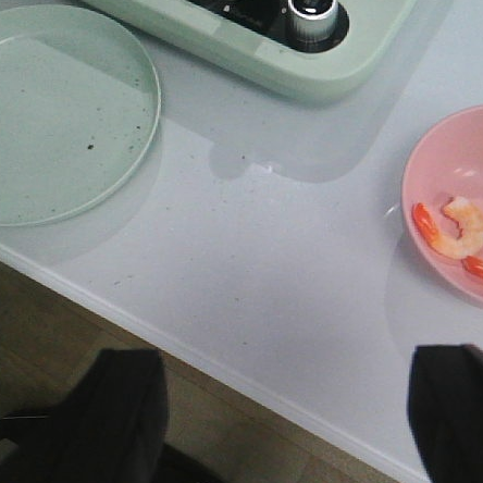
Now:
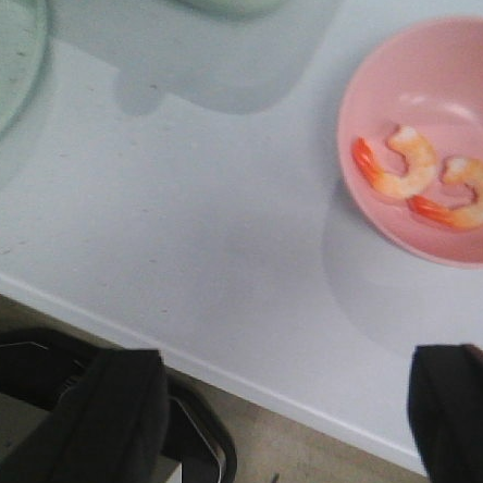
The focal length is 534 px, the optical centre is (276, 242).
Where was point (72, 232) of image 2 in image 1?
[168, 272]
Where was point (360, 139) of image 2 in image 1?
[419, 205]
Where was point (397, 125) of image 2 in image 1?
[451, 196]
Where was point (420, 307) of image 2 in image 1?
hidden
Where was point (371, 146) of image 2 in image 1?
[429, 211]
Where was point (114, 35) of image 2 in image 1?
[214, 116]
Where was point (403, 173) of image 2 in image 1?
[457, 237]
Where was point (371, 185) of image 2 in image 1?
[429, 245]
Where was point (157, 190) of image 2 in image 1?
[241, 241]
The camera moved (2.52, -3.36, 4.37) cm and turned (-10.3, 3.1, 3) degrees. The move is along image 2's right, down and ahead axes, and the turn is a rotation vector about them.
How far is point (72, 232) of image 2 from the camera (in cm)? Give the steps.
Same point in image 1: (168, 272)
Lens distortion: small
With the camera's turn undone = (168, 272) rotated by (10.3, -3.1, -3) degrees = (136, 182)
Disparity in x = 136 - 72 = 64 px
Pixels from centre = 136 - 276 = -140 px
Depth = (focal length * move right - pixels from centre * move ahead) / disparity = (534 * 2.52 - (-140) * 4.37) / 64 = (1345.68 - (-611.8)) / 64 = 1957.48 / 64 = 30.6 cm
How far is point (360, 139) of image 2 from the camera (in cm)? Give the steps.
Same point in image 1: (419, 205)
Lens distortion: small
With the camera's turn undone = (419, 205) rotated by (10.3, -3.1, -3) degrees = (388, 100)
Disparity in y = 100 - 139 = -39 px
Pixels from centre = 100 - 242 = -142 px
Depth = (focal length * move down - pixels from centre * move ahead) / disparity = (534 * (-3.36) - (-142) * 4.37) / (-39) = (-1794.24 - (-620.54)) / (-39) = -1173.7 / (-39) = 30.1 cm
